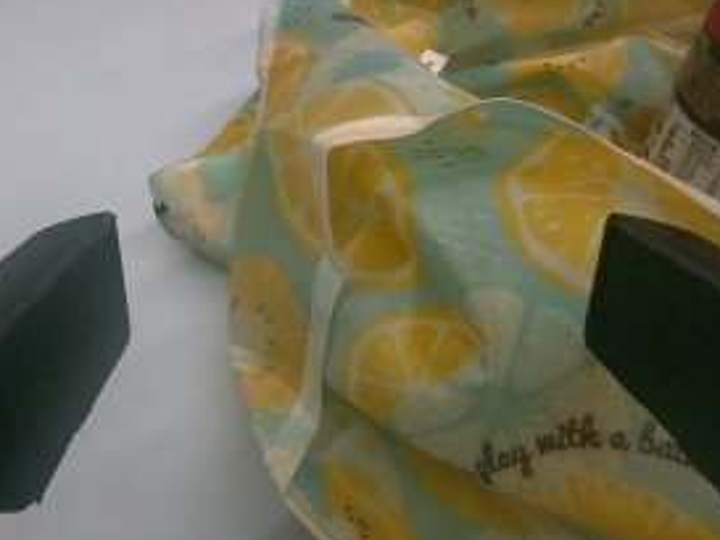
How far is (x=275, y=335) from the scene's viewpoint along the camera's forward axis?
0.135m

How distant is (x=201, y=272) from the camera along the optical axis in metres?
0.179

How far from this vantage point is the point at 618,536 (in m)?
0.102

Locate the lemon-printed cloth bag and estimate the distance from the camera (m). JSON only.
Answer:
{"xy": [449, 291], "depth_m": 0.115}

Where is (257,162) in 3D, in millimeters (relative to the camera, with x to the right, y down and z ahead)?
(-27, -28, 145)

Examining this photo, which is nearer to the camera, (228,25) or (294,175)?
(294,175)

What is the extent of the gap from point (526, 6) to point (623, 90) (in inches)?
1.93

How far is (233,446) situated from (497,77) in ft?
0.528

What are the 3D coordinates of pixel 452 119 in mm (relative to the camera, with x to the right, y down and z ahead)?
(19, -31, 119)

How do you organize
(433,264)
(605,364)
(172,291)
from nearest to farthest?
1. (605,364)
2. (433,264)
3. (172,291)

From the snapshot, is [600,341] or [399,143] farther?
[399,143]

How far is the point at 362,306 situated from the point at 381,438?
35mm

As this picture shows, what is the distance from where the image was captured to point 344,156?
0.132 m

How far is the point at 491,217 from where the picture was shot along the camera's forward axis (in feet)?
0.382

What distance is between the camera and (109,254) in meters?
0.089

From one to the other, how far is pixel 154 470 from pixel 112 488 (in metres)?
0.010

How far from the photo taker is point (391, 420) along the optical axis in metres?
0.115

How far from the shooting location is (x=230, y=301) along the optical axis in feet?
0.481
